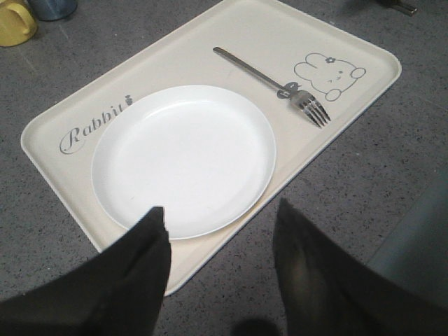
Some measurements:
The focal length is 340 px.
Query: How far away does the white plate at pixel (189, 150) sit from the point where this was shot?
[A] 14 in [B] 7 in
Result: A
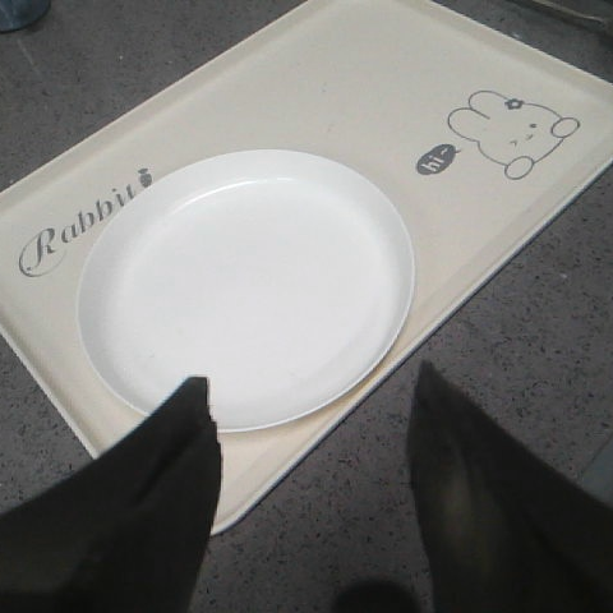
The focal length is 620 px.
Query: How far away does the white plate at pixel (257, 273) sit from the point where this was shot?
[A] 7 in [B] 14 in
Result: B
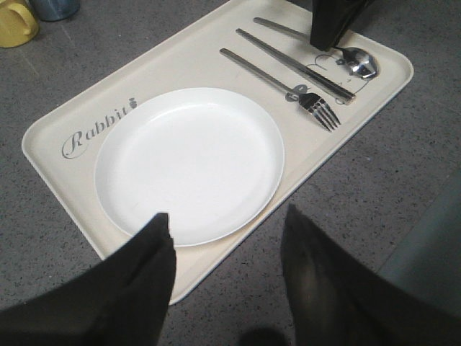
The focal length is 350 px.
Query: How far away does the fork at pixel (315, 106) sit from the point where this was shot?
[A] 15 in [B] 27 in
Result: A
